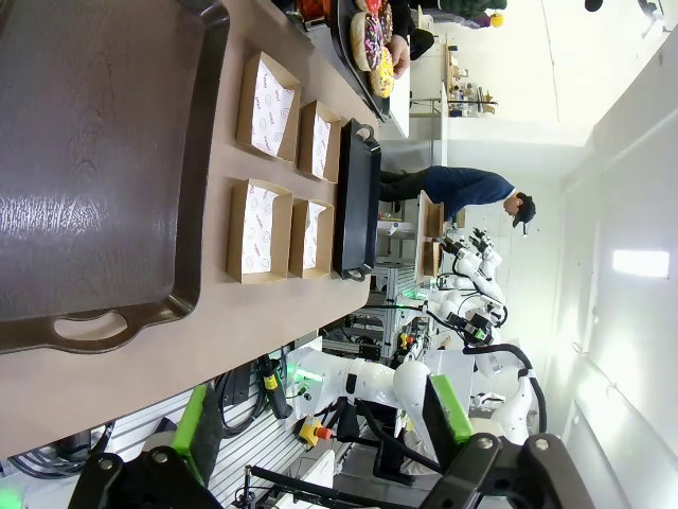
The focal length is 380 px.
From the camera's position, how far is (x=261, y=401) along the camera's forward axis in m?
0.909

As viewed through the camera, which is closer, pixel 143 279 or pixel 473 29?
pixel 143 279

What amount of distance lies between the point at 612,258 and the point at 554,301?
167.4 cm

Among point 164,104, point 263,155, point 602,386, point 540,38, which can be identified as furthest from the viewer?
point 540,38

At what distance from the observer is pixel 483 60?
4.146m

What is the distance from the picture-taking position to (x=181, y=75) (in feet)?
1.279

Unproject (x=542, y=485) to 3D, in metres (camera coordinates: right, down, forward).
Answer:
(0.054, 0.057, 0.076)

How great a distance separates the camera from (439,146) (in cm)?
393.7

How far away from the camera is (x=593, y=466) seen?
2461 mm

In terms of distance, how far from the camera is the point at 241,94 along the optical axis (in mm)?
509

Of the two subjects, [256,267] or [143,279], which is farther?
[256,267]

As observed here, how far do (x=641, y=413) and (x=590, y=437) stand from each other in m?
0.965

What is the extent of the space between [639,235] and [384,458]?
278.0cm

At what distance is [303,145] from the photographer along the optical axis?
2.246ft

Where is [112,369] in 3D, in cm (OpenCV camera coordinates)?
(-22.3, 10.9, 33.7)

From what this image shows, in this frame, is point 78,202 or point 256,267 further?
point 256,267

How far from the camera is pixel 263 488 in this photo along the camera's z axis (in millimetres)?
855

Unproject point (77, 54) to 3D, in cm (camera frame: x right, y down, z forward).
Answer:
(-22.8, -18.6, 25.5)

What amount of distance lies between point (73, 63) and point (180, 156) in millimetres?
174

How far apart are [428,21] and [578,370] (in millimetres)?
4721

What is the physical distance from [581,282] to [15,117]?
4.721 meters

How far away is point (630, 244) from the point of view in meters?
2.538

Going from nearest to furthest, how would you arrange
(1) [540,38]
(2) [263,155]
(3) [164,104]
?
(3) [164,104] < (2) [263,155] < (1) [540,38]
